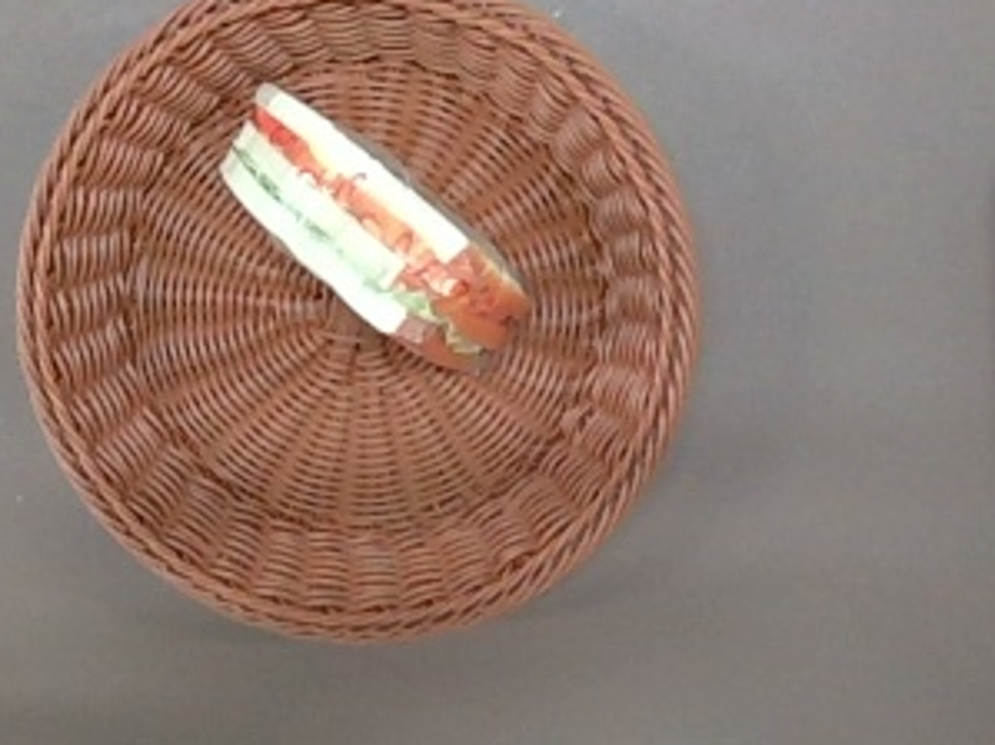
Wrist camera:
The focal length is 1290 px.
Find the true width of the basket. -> The basket: about 290 millimetres.
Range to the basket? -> That's 612 millimetres.
